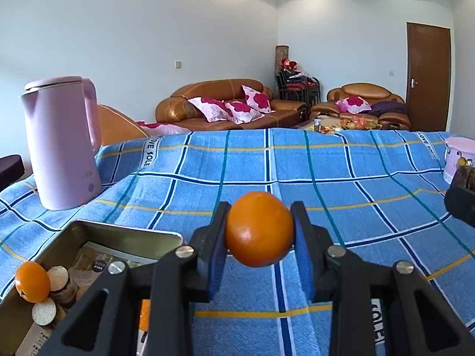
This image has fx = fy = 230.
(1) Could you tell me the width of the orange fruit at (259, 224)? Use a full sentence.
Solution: The real width of the orange fruit at (259, 224) is roughly 0.030 metres.
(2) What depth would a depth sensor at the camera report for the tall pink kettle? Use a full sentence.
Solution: The estimated depth of the tall pink kettle from the camera is 0.261 metres.
